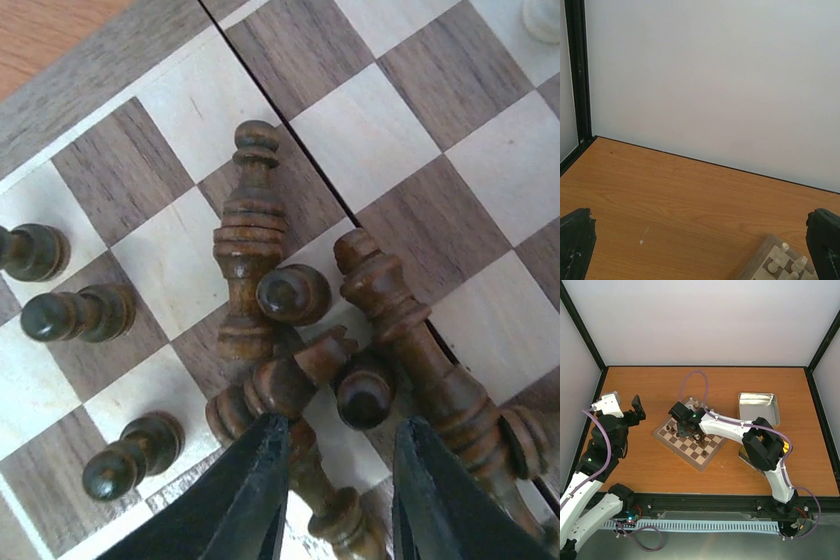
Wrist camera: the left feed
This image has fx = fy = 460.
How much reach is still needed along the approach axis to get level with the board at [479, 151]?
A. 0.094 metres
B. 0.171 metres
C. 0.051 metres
C
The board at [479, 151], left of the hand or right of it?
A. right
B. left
A
